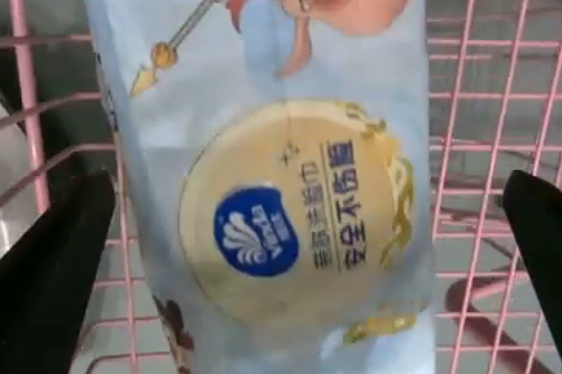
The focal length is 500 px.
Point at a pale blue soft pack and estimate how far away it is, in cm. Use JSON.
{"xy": [260, 22], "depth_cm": 11.2}
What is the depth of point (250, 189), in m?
0.12
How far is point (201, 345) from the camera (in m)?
0.13
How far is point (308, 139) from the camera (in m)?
0.12
